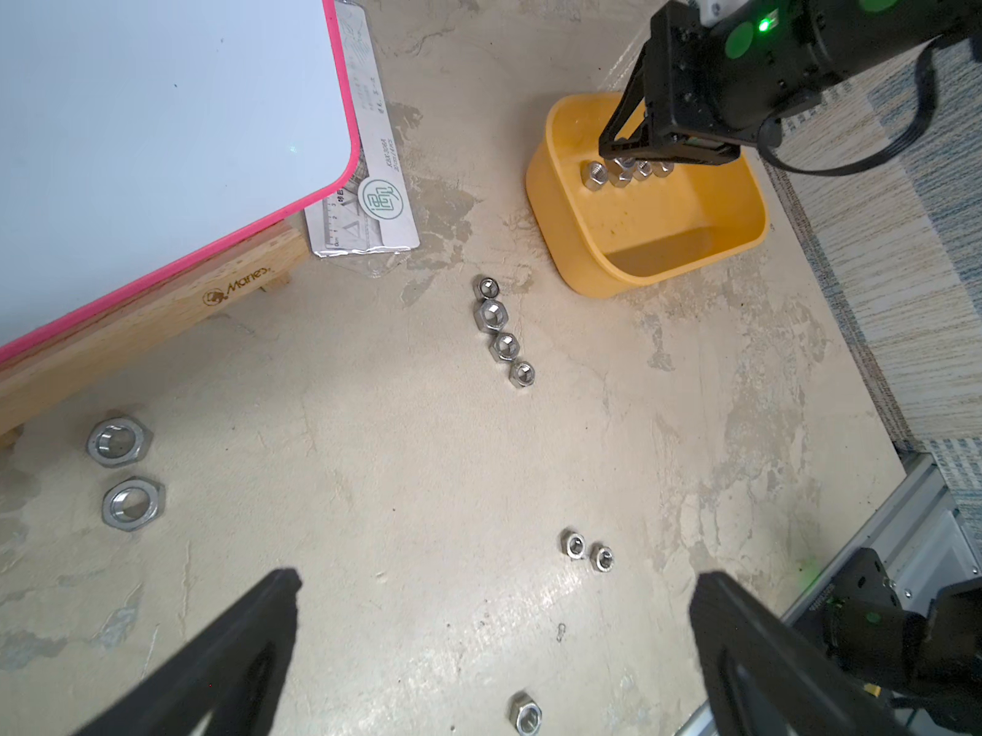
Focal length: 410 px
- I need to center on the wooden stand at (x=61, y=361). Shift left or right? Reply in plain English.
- Confirmed: left.
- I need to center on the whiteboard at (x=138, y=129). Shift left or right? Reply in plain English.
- Confirmed: left.
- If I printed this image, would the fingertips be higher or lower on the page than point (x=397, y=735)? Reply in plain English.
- The fingertips are higher in the image.
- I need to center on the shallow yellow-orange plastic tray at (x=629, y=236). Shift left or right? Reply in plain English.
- Confirmed: right.
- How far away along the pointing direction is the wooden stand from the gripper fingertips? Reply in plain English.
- Around 0.097 m to go.
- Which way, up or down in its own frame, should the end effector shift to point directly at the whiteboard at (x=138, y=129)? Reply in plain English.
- Move the gripper up.
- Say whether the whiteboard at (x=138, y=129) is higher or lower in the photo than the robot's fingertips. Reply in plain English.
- In the photo, the whiteboard at (x=138, y=129) appears higher than the robot's fingertips.
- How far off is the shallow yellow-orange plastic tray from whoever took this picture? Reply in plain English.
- Roughly 0.414 m from the viewpoint.
